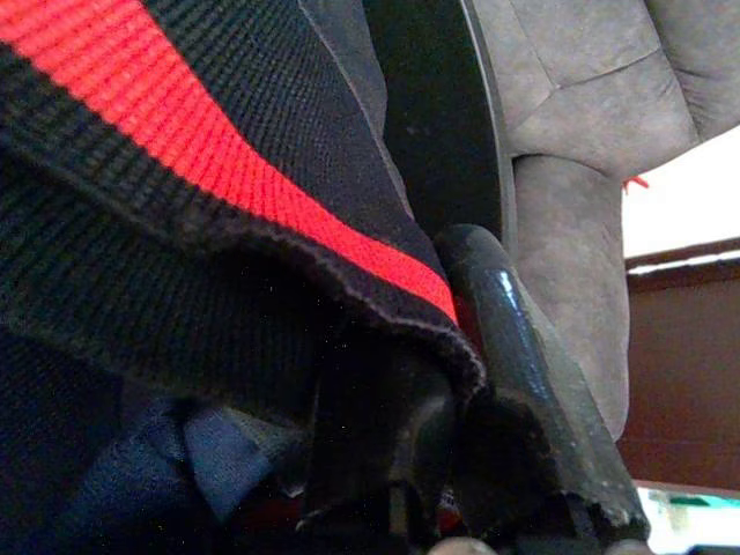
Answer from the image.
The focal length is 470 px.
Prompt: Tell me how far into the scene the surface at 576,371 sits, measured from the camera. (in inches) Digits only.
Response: 2.6

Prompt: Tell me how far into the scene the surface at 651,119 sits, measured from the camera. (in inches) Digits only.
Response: 33.3

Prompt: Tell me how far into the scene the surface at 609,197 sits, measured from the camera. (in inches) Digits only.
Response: 35.4

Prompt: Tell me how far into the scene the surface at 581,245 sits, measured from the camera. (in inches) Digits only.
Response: 31.6

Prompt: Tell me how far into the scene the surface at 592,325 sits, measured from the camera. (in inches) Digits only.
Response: 29.0

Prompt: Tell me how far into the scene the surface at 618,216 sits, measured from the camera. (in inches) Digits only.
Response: 35.3

